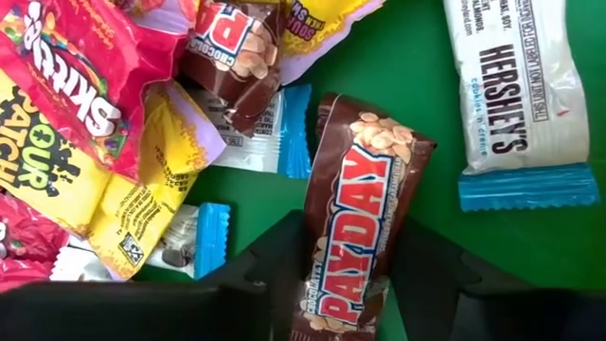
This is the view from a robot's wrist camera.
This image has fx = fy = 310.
* **range pixel 305,21 to pixel 348,128 (millimeters):** 40
* **brown PayDay bar (x, y):** 355,218
